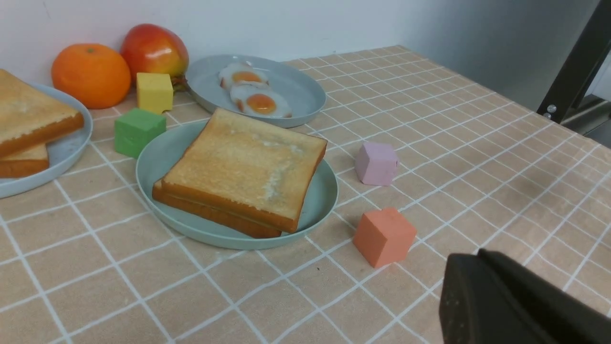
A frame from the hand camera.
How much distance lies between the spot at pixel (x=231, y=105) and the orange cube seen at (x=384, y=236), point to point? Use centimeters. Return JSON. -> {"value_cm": 27.9}
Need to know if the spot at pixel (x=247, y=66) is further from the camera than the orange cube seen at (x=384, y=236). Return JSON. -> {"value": true}
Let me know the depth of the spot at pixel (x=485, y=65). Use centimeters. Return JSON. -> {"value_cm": 133.3}
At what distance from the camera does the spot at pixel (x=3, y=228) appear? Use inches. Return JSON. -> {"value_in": 12.4}
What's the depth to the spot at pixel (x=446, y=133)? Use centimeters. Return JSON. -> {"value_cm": 62.4}
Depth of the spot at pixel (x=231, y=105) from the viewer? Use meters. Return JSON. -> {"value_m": 0.533}
